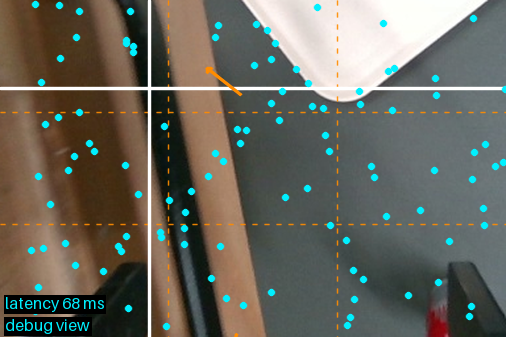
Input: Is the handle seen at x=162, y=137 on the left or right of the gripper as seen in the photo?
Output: left
